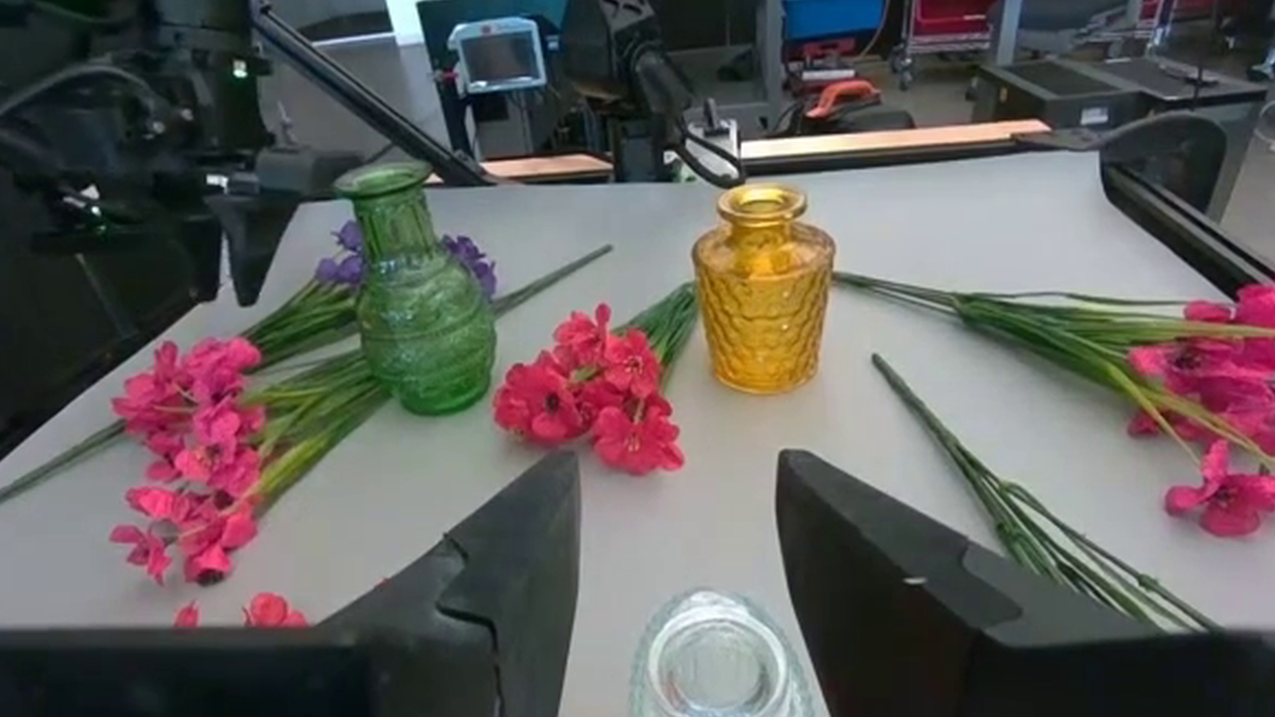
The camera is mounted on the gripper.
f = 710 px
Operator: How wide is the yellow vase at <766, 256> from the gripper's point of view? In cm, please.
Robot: Something like 6.5 centimeters.
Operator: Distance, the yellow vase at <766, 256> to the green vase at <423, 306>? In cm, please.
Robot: Estimated: 17.8 centimeters.
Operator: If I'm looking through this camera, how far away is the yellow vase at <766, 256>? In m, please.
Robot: It's 0.353 meters away.
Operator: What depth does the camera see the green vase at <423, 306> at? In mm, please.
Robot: It's 373 millimeters away.
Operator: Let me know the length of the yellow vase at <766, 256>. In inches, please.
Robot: It comes to about 4.3 inches.
